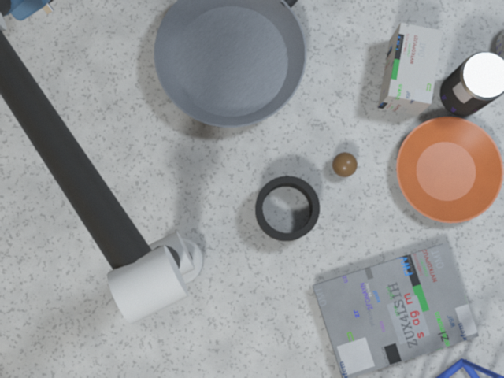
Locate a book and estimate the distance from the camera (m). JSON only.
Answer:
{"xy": [394, 311], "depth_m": 0.976}

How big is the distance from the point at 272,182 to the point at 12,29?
1.641 feet

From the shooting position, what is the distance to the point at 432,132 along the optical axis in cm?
101.8

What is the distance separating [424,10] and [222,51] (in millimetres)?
341

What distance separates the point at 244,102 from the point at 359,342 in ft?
1.369

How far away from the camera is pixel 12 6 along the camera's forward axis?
32.78 inches

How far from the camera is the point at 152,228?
1010 millimetres

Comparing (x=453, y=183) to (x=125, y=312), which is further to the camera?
(x=453, y=183)

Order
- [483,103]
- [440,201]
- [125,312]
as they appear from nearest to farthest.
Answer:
[125,312], [483,103], [440,201]

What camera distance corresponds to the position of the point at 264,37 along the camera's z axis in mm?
1045

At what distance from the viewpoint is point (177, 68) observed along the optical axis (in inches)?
40.85

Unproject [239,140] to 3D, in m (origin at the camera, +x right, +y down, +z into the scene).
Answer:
(-0.020, -0.078, 1.028)

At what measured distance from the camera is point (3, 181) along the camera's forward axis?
3.339 ft

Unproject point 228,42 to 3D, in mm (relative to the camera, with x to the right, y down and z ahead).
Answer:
(-38, -240, 1043)

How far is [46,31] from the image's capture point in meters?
1.048

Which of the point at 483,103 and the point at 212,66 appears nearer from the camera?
the point at 483,103

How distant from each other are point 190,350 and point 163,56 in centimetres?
46.3

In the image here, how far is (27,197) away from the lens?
1015 millimetres
